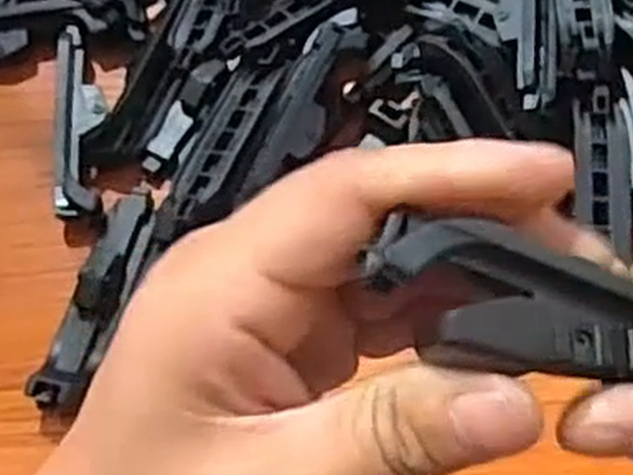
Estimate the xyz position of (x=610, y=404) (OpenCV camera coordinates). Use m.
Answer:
(0.052, 0.030, 0.180)

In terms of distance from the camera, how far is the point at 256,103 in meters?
0.335

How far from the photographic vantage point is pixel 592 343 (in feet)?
0.586

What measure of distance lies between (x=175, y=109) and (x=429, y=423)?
0.208 meters

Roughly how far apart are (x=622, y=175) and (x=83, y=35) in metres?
0.196

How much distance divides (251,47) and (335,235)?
183 millimetres

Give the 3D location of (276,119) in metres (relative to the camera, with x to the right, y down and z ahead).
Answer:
(-0.013, -0.038, 0.328)

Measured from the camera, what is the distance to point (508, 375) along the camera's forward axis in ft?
0.569

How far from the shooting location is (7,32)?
0.370 m

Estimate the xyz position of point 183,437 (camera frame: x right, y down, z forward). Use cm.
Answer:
(-2.3, 3.4, 18.1)

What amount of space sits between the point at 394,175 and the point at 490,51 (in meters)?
0.165

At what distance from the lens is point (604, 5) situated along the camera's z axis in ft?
1.057

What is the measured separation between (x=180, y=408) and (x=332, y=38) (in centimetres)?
18.2

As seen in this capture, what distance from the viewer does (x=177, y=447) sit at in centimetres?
18.2

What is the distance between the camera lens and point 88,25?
36.5 centimetres

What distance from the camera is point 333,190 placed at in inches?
6.99

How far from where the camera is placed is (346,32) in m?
0.335
